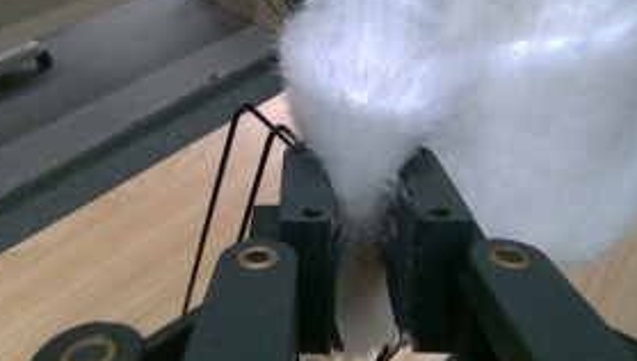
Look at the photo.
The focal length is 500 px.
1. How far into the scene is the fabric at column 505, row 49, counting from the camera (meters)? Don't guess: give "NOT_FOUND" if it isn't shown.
Estimated at 0.102 meters.
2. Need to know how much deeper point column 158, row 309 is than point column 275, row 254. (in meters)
About 0.301 meters.
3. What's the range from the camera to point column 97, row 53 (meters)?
I'd estimate 1.725 meters.
